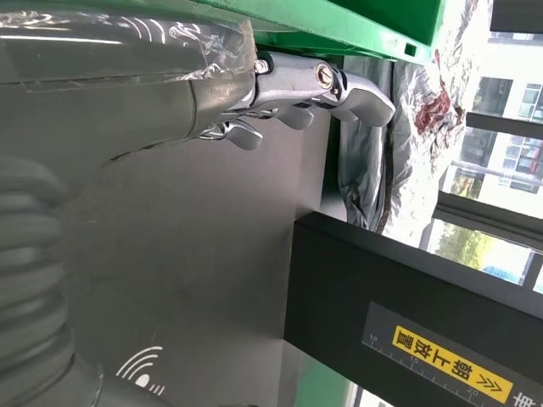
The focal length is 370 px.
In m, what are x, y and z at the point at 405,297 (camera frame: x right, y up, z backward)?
(0.116, -0.081, -0.307)

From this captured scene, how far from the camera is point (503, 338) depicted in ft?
0.85

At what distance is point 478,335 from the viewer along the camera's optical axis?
27.1cm

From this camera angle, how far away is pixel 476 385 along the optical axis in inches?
11.09

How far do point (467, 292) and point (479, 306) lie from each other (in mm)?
13

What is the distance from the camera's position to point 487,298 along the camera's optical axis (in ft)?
0.86

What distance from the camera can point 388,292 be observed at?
31.7cm

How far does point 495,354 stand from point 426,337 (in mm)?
54

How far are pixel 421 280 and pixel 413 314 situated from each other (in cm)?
3.4

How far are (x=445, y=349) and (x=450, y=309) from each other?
0.04m

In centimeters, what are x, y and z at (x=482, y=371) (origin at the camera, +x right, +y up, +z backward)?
(16.9, -13.5, -27.6)

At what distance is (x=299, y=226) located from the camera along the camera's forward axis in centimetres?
37.0

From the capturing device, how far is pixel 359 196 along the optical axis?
1.512 ft

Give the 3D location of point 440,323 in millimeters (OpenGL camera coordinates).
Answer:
(140, -100, -290)

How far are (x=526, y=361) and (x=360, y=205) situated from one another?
0.831 ft

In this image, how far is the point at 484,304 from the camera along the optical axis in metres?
0.26

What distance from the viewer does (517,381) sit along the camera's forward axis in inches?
10.20
